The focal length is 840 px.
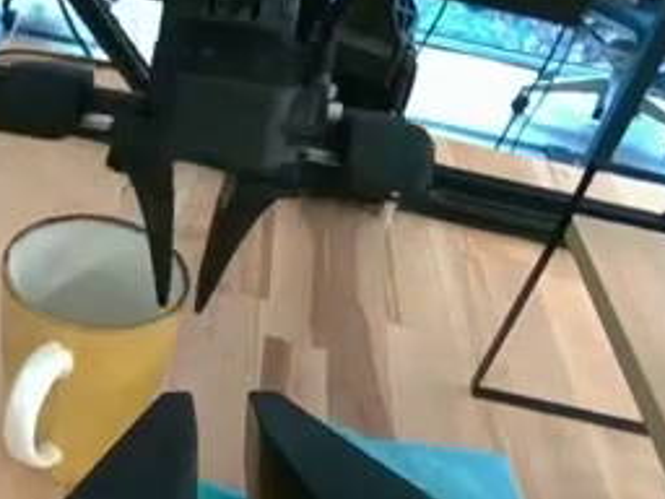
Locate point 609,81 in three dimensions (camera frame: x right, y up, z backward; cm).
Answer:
(101.8, 63.4, -354.3)

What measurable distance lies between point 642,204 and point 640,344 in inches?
21.35

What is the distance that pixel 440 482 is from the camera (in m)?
0.50

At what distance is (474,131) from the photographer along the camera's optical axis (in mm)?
3245

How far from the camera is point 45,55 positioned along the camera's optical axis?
2.905 ft

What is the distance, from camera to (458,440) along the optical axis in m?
0.56

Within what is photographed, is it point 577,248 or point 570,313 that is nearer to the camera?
point 577,248

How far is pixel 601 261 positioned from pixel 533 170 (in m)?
0.48

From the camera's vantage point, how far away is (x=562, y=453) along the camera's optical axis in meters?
0.58

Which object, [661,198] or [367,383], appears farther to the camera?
[661,198]

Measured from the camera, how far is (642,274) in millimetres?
493

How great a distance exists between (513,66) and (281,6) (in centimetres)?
358.7

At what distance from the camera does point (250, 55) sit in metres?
0.32

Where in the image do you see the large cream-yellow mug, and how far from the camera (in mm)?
(97, 346), 358 mm

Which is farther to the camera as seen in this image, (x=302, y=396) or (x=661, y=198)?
(x=661, y=198)

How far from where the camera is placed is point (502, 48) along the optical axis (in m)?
3.72

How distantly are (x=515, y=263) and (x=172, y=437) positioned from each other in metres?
0.71

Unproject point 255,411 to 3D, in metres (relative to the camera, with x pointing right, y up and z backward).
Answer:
(-0.009, -0.019, -0.100)
